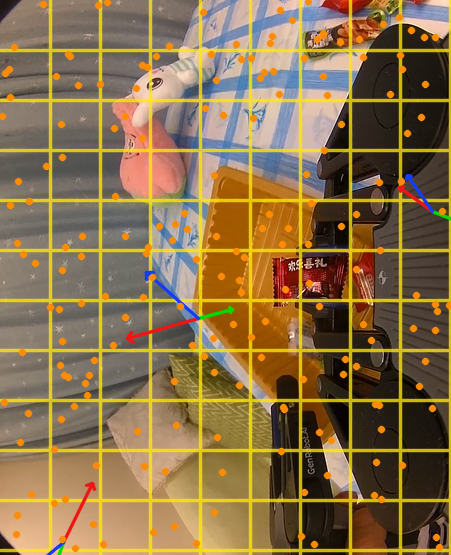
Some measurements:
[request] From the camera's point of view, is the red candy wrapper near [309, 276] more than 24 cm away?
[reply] nope
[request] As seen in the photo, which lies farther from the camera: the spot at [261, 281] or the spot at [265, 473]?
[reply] spot at [265, 473]
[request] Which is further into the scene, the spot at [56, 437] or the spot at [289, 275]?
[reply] spot at [56, 437]
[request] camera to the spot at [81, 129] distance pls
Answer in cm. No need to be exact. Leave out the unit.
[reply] 47
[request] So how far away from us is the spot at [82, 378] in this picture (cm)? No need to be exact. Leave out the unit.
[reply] 87
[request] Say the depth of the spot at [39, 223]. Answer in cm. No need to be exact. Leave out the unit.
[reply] 55
